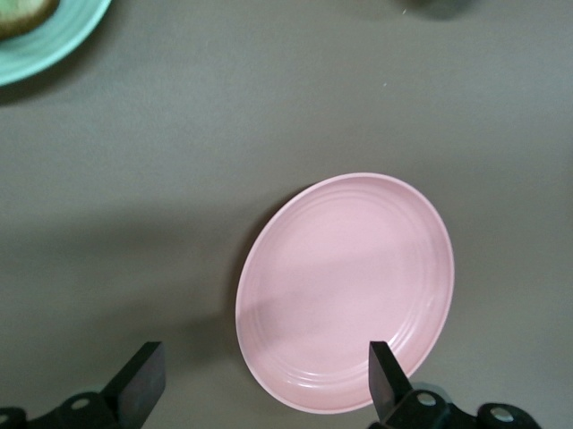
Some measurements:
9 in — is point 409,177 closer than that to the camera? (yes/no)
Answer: No
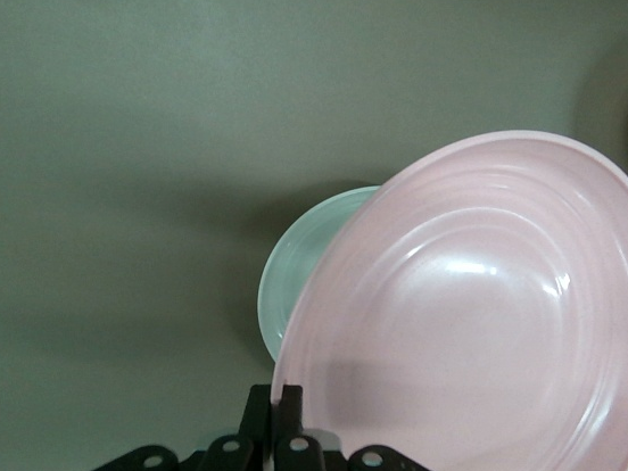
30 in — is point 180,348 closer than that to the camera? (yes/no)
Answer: Yes
